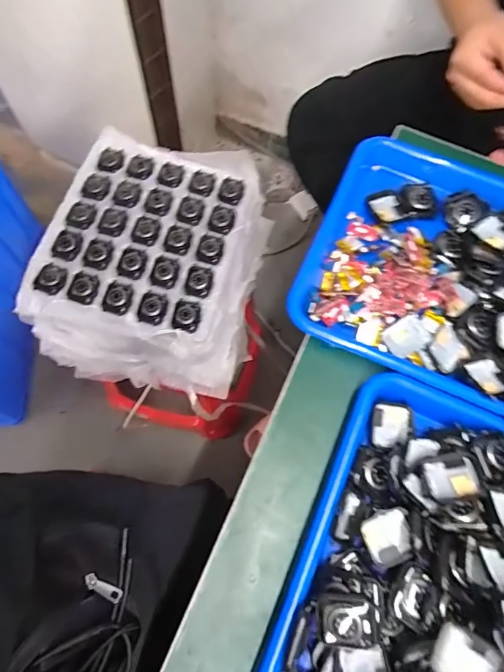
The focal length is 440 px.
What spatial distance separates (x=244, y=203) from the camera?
68.5 centimetres

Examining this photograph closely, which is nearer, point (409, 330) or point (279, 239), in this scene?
point (409, 330)

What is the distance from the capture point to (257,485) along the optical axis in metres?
0.394

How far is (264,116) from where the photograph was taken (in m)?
1.279

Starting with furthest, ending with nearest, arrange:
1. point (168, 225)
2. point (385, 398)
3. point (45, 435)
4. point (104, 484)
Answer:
point (45, 435) → point (168, 225) → point (104, 484) → point (385, 398)

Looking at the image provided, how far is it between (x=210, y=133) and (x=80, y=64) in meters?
0.397

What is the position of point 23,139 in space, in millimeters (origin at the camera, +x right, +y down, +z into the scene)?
(-689, -594, 1326)

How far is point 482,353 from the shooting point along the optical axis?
1.337 feet

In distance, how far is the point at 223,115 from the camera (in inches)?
51.35

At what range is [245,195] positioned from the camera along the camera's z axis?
2.252 feet

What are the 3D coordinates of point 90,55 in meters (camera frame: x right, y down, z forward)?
(-0.373, -0.649, 1.014)

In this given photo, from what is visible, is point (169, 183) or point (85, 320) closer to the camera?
point (85, 320)

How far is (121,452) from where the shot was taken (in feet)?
3.619

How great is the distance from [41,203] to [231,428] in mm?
880

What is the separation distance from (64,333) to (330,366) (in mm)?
407

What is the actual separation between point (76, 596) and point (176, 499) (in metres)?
0.163

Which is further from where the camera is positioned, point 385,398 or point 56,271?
point 56,271

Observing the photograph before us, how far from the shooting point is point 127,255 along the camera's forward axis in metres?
0.610

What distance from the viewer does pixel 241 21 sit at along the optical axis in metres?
1.110

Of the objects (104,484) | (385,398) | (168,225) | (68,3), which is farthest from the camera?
(68,3)

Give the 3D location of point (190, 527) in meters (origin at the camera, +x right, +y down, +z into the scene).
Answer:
(-0.076, 0.234, 0.536)

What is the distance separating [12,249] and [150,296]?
23.84 inches

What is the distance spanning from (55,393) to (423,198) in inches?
37.84
